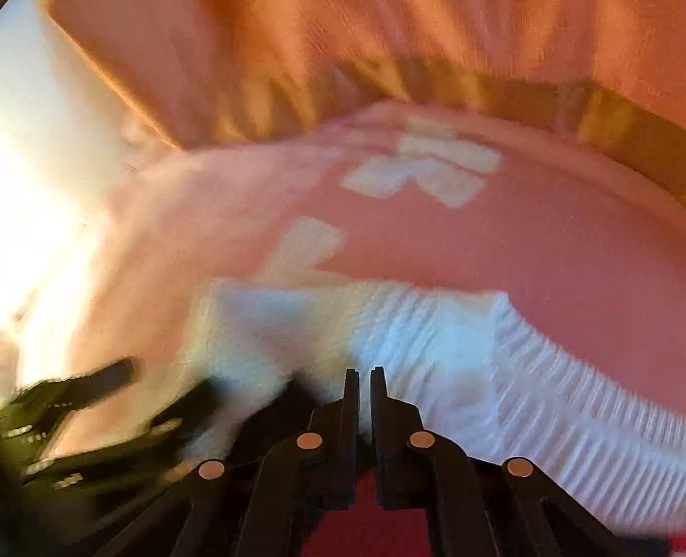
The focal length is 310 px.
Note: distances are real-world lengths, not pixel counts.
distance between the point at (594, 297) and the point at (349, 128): 8.8 in
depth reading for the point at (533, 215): 6.4 in
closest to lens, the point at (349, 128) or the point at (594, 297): The point at (594, 297)
